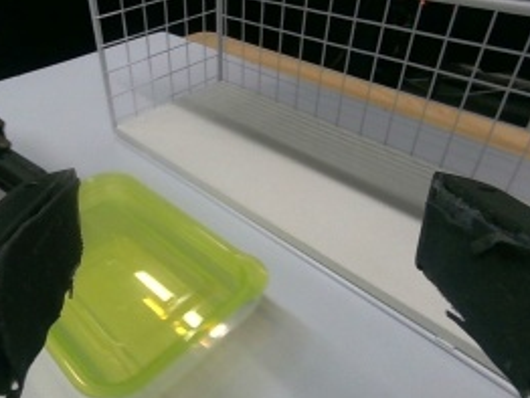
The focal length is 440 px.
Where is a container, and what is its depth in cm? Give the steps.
Position in the image: (152, 297)
Edges: (74, 385), (187, 215)
Size in pixels = sqrt((187 - 74)^2 + (385 - 215)^2) = 204 px
Real size ≈ 11.9 cm
Depth = focal length * real size / size in pixels = 440 * 11.9 / 204 = 25.7 cm
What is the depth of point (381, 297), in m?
0.275
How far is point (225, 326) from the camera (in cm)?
23.6
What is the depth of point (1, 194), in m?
0.382
